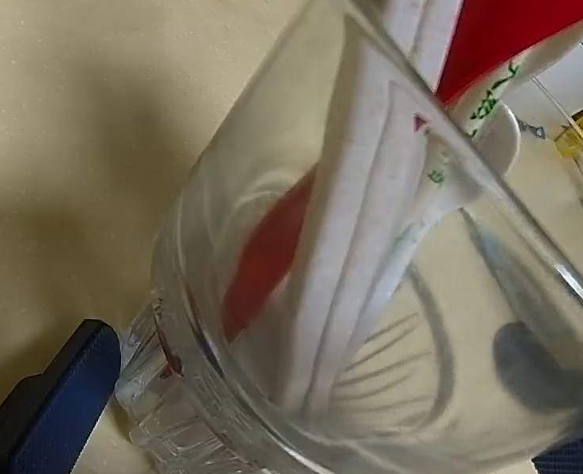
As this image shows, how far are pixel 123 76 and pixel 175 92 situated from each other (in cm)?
3.0

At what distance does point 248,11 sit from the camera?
34.6 centimetres

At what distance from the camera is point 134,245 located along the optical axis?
18.5 centimetres

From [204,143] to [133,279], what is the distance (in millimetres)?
90

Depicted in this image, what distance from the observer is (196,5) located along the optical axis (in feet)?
1.01

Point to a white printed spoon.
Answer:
(483, 107)

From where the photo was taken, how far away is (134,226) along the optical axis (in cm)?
19.0

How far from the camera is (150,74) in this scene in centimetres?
24.2

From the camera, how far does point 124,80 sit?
0.752 feet

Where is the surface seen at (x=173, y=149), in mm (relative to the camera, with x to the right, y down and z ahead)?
(-56, -40, 225)

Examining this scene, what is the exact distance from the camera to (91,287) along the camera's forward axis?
16.5 cm

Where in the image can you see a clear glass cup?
(397, 273)

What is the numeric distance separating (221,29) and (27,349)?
24.7 centimetres

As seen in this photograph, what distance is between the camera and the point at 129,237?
0.608 feet

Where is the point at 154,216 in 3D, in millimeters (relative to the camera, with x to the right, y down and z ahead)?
(-56, -8, 198)
